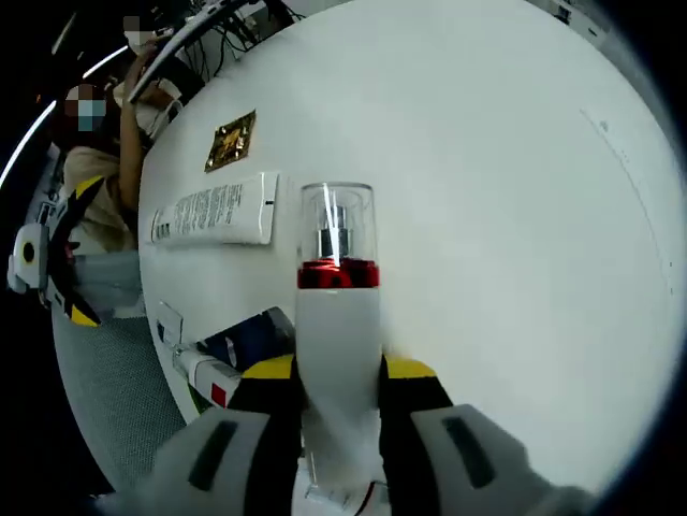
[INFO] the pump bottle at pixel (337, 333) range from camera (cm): 8
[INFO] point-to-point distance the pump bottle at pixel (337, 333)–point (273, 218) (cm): 11
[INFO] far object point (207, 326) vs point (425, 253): point (207, 326)
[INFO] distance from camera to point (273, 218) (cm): 16
